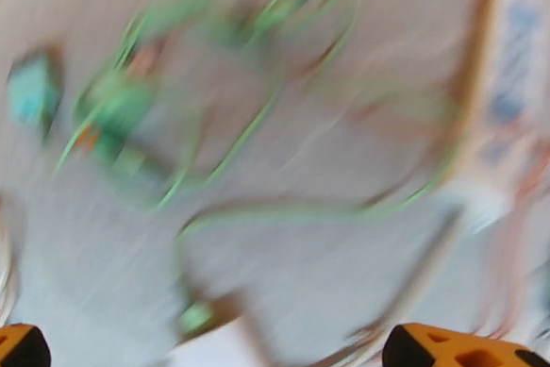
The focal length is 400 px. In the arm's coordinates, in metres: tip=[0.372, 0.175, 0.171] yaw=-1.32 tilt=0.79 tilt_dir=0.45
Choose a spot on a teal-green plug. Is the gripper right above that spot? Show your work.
Teal-green plug: at (33, 90)
Spot straight below the gripper: (271, 291)
Gap right in the image ≈ -0.178 m
Gap up in the image ≈ 0.148 m
Image right, in the arm's axes = (cos(yaw), sin(yaw)) = (cos(-1.32), sin(-1.32)) = (0.248, -0.969)
Image up, in the arm's axes = (-sin(yaw), cos(yaw)) = (0.969, 0.248)
Move = gap right · image right + gap up · image up = -0.178 · (0.248, -0.969) + 0.148 · (0.969, 0.248) = (0.099, 0.209) m
Goal = tip + move = (0.372, 0.175) + (0.099, 0.209) = (0.471, 0.384) m
Length of the move = √(0.099² + 0.209²) = 0.231 m
Lined up (within 0.02 m)? 0.231 ≥ 0.02, so no
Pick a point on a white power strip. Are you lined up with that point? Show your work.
White power strip: at (494, 133)
Spot straight below the gripper: (271, 291)
Gap right in the image ≈ 0.153 m
Gap up in the image ≈ 0.086 m
Image right, in the arm's axes = (cos(yaw), sin(yaw)) = (cos(-1.32), sin(-1.32)) = (0.248, -0.969)
Image up, in the arm's axes = (-sin(yaw), cos(yaw)) = (0.969, 0.248)
Move = gap right · image right + gap up · image up = 0.153 · (0.248, -0.969) + 0.086 · (0.969, 0.248) = (0.121, -0.127) m
Goal = tip + move = (0.372, 0.175) + (0.121, -0.127) = (0.493, 0.048) m
Length of the move = √(0.121² + (-0.127)²) = 0.175 m
Lined up (within 0.02 m)? 0.175 ≥ 0.02, so no
